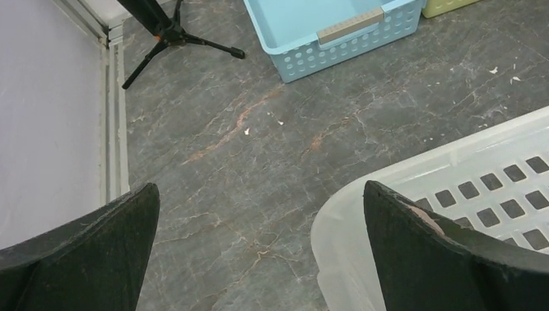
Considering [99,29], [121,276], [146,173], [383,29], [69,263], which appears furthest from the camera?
[99,29]

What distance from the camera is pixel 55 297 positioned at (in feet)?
0.243

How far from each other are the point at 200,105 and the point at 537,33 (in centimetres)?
44.7

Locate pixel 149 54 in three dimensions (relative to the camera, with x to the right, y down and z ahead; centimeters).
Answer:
(-20.1, -16.2, 55.8)

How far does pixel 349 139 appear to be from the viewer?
44.3 cm

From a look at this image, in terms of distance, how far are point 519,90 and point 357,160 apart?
202 millimetres

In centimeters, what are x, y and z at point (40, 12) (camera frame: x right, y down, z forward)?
(-37.1, -22.7, 54.2)

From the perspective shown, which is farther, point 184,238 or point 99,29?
point 99,29

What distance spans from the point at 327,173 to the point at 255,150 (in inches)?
3.90

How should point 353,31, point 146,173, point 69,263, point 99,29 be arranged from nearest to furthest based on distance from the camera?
1. point 69,263
2. point 353,31
3. point 146,173
4. point 99,29

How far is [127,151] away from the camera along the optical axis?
0.519m

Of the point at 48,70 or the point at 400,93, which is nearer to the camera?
the point at 400,93

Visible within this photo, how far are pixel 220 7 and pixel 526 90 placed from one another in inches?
17.98

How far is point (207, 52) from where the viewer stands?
558 mm

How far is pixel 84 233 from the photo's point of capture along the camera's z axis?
9.0 cm

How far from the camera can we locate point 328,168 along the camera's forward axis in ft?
1.427

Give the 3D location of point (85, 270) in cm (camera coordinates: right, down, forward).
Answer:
(-4.7, 2.8, 8.6)

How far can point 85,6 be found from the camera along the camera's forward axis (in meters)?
0.636

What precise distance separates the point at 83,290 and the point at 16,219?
1.326ft

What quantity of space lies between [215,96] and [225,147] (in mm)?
88

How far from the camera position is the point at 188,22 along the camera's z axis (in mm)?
596

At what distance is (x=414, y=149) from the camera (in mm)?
418
